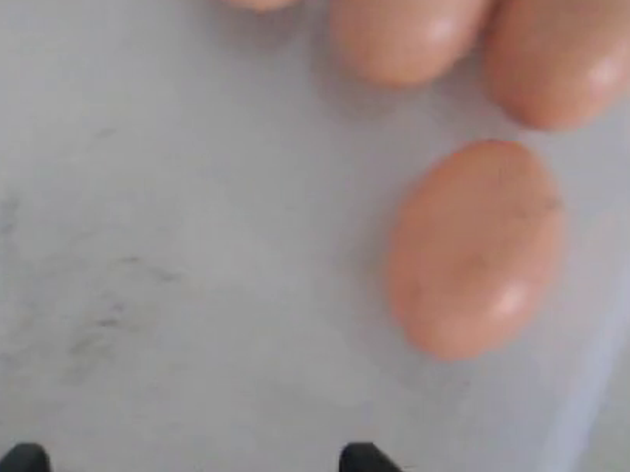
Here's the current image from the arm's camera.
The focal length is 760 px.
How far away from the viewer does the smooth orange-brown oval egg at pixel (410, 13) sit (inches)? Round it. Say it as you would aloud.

seven inches

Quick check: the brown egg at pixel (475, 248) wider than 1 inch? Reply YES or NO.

YES

